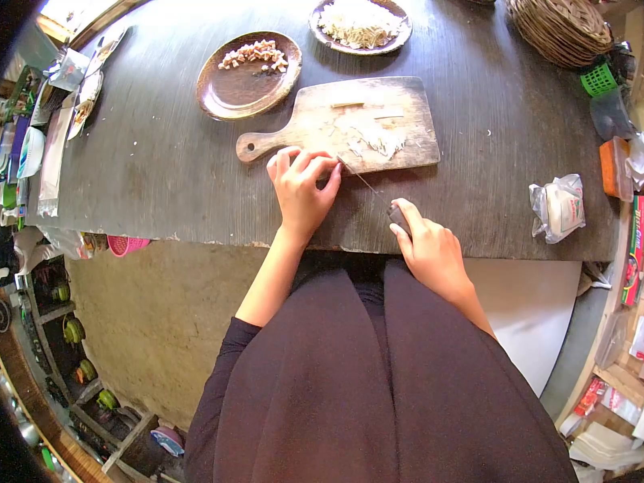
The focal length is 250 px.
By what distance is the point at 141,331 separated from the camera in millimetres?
1580

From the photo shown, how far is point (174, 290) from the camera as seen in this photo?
60.54 inches

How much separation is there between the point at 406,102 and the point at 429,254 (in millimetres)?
250

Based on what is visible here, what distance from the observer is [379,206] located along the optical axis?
1.240 ft

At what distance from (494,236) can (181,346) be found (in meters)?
2.002

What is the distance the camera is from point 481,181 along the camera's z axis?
36.0cm

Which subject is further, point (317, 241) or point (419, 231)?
point (317, 241)

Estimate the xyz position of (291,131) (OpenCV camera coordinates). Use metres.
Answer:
(-0.050, -0.171, 0.360)

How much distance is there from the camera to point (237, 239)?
40.2 centimetres

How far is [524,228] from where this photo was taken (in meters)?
0.361

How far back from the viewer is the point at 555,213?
0.332m

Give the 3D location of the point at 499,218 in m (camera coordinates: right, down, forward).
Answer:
(0.316, -0.041, 0.364)

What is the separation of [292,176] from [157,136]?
0.336m

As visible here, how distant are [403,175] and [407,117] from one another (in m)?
0.098

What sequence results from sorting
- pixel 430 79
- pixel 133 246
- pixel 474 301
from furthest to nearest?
pixel 133 246
pixel 430 79
pixel 474 301

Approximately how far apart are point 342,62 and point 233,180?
0.280m

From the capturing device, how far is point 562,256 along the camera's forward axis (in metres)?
0.377

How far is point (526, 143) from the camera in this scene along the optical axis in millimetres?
342

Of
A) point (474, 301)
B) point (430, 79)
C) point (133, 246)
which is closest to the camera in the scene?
point (474, 301)

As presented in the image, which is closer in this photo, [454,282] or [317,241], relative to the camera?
[454,282]

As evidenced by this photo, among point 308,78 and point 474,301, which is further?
point 308,78

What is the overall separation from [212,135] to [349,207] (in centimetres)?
27.7

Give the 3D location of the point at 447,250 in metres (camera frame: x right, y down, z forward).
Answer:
(0.154, 0.011, 0.282)
